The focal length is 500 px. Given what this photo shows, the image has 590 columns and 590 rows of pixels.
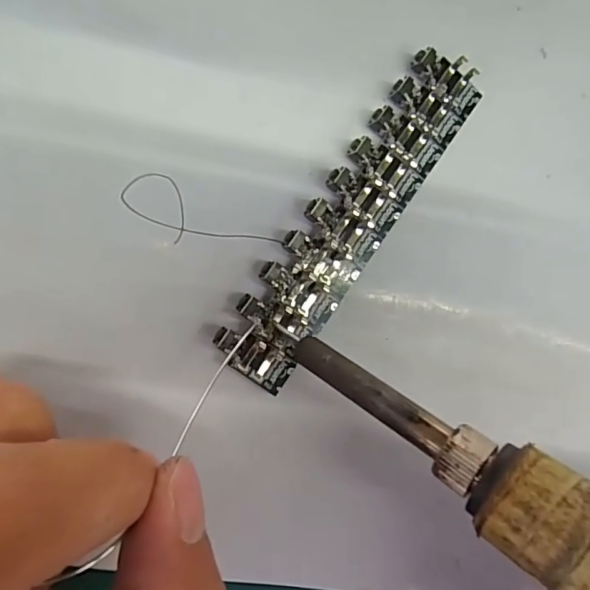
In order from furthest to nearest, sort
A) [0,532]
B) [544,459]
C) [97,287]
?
1. [97,287]
2. [544,459]
3. [0,532]

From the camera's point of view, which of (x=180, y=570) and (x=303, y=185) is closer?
(x=180, y=570)

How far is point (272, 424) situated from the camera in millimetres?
142

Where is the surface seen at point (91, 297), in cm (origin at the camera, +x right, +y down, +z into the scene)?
(-5.7, 0.1, 14.0)

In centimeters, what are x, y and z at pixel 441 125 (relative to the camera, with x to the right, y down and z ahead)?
(4.4, -5.1, 15.1)

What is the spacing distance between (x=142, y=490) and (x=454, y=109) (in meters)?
0.13

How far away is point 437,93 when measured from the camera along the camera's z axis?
0.15 metres

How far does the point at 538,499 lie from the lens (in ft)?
0.29

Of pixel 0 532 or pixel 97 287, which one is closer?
pixel 0 532

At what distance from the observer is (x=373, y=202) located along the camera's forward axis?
0.15 m

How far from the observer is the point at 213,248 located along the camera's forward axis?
0.14 metres

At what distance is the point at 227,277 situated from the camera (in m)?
0.14

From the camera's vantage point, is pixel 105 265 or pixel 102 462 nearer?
pixel 102 462

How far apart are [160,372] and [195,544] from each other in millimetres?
52

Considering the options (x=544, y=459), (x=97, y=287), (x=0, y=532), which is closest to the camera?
(x=0, y=532)

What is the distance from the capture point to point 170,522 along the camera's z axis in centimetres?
9.7

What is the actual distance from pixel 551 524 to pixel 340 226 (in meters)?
0.09

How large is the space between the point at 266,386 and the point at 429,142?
8.6 cm

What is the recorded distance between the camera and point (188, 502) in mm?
103

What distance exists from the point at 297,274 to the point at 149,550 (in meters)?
0.08

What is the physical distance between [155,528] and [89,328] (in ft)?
0.21

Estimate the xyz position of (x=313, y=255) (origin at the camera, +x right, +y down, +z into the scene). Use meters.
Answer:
(0.005, -0.011, 0.143)

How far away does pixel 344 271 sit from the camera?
0.15m
